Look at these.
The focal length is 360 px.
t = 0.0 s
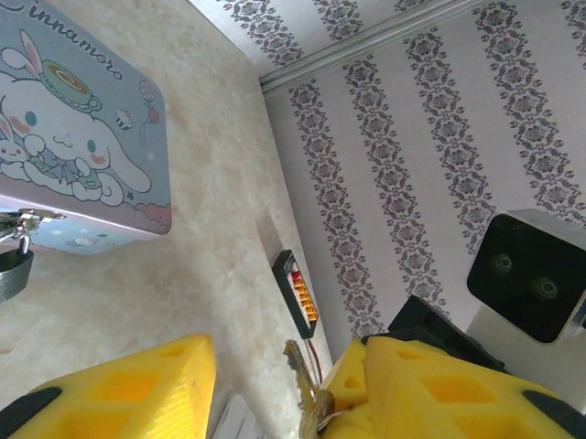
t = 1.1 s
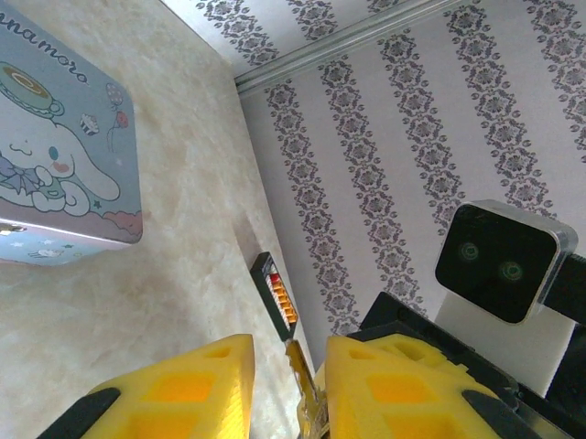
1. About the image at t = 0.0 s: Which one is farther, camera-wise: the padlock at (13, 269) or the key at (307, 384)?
The padlock.
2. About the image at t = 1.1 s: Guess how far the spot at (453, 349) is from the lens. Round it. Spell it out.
Fifteen centimetres.
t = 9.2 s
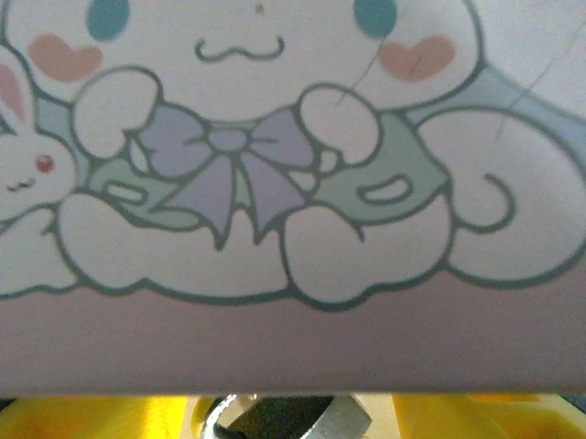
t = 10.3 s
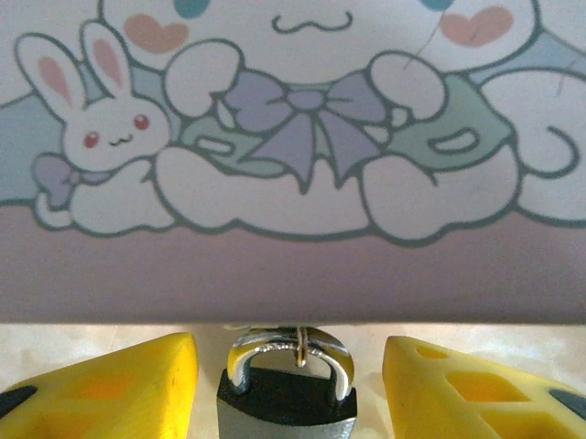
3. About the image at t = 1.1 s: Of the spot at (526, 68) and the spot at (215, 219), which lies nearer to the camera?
The spot at (215, 219).
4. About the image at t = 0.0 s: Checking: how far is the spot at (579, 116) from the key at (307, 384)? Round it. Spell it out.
Seventy-eight centimetres.
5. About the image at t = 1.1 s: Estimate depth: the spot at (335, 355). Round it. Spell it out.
Eight centimetres.
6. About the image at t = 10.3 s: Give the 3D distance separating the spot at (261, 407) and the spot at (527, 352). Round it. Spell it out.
Eight centimetres.
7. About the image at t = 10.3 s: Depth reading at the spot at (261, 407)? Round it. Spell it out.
Nine centimetres.
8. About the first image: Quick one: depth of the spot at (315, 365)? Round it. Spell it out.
Sixty-four centimetres.
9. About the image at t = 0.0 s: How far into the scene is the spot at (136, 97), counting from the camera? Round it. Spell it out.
Twenty-six centimetres.
